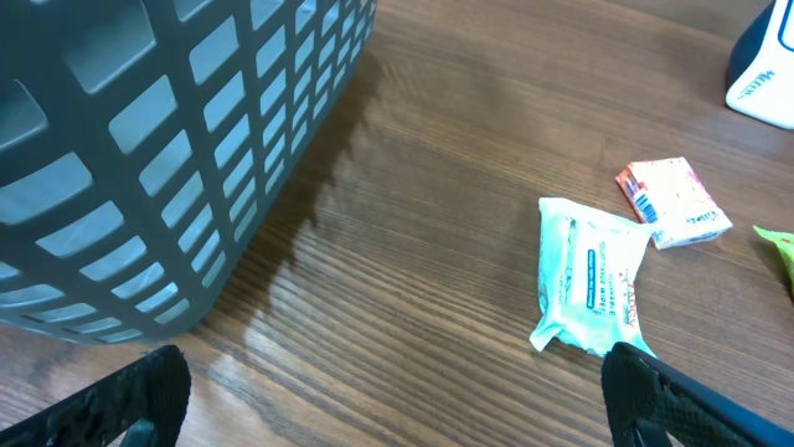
fingertip-to-grey lattice basket at (x=169, y=94) lateral offset = left 7.3 centimetres
the grey lattice basket at (x=169, y=94) forward distance from tips along the gripper's pointing direction = 6.2 centimetres
required vertical end effector shift to the grey lattice basket at (x=169, y=94), wrist frame = up 5.3 centimetres
